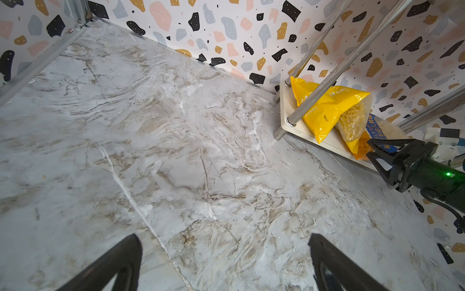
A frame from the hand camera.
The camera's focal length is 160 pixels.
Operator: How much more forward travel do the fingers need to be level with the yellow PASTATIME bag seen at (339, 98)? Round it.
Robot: Around 13 inches forward.
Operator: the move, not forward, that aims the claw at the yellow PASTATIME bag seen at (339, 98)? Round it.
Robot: The move is 11 inches to the right and 1 inch up.
